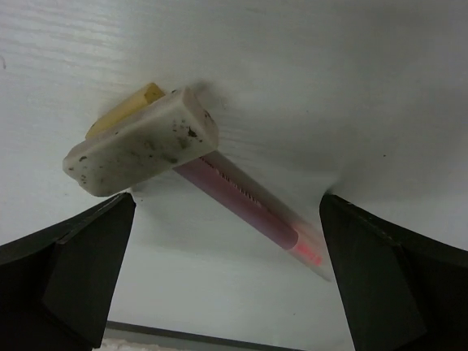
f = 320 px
(1) Is the pink-red pen at pixel (252, 205) on the gripper's right or left side?
Solution: right
(2) Which direction, left or right, aligns the end effector with the dirty beige eraser at pixel (142, 142)?
Solution: left
